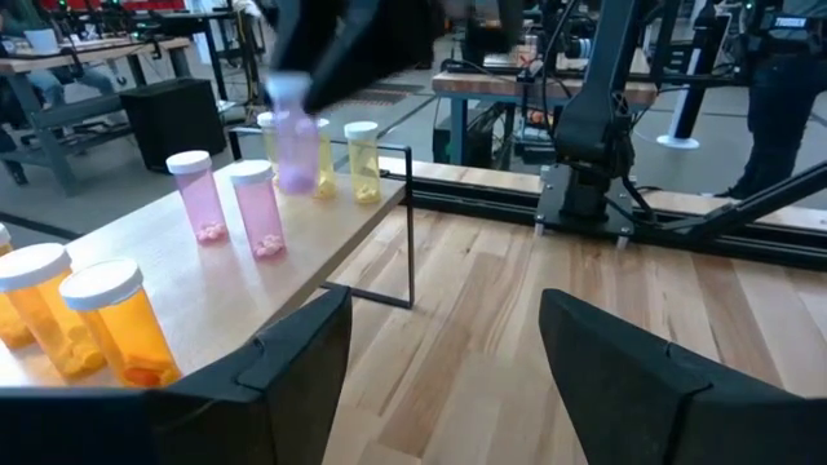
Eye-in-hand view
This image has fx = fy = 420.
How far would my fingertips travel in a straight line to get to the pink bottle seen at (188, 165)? About 23.8 centimetres.
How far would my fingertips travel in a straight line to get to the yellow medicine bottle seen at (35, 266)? About 17.9 centimetres.
